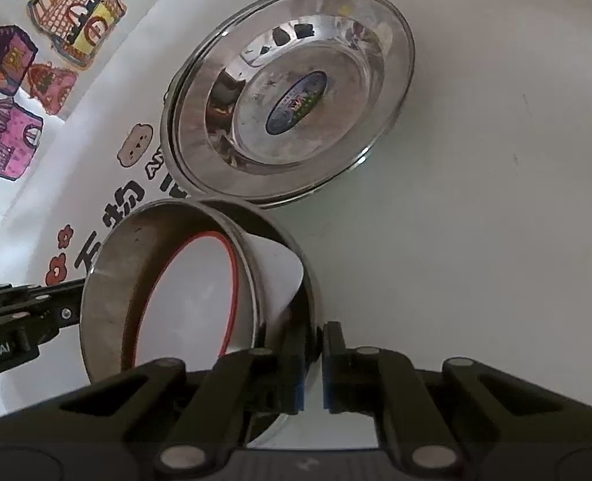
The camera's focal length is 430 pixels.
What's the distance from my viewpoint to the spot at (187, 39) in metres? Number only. 0.345
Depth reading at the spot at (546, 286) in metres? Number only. 0.176
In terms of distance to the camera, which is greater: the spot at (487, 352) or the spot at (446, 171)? spot at (446, 171)
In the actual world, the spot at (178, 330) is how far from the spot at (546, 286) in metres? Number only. 0.169
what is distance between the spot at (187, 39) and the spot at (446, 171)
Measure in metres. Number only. 0.263
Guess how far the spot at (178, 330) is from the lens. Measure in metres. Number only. 0.173
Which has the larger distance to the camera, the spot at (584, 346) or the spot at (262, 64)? spot at (262, 64)
